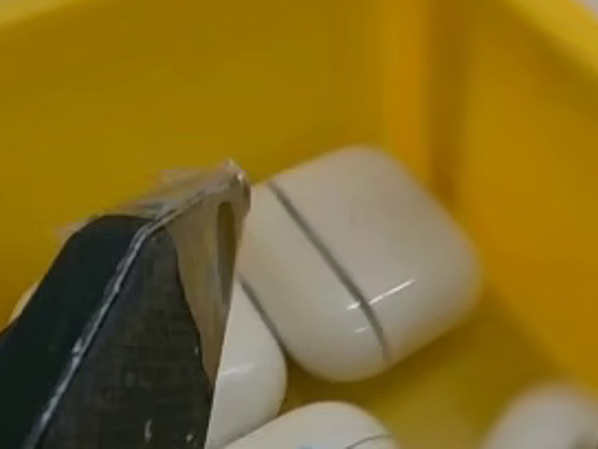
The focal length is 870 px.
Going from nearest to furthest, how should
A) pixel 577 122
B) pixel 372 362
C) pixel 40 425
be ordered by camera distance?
pixel 40 425 → pixel 577 122 → pixel 372 362

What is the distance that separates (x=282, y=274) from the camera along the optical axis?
0.614ft

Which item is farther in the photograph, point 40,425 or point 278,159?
point 278,159

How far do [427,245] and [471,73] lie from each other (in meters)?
0.039

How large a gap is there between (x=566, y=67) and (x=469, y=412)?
0.074 meters

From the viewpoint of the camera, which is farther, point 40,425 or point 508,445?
point 508,445

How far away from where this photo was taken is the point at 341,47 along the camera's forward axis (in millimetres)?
192

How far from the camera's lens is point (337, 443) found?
0.157m

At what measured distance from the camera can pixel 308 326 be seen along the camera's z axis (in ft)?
0.589

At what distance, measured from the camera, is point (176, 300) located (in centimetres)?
8.3

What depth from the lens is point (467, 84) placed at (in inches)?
6.71

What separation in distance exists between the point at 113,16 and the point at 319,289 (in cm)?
6.8

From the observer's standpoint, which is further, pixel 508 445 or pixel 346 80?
pixel 346 80

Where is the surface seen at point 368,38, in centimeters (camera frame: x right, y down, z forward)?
(1.5, -4.2, 19.1)

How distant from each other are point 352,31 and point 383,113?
2.4cm

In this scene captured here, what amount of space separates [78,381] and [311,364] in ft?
0.379

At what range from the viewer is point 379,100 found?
0.666 feet

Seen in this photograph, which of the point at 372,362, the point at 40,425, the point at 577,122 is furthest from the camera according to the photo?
the point at 372,362

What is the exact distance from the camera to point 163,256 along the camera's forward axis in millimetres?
81

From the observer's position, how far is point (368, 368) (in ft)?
0.581

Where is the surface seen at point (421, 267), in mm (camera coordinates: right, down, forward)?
(25, 9, 183)

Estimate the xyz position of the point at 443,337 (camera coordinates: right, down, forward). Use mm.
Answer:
(31, 25, 187)
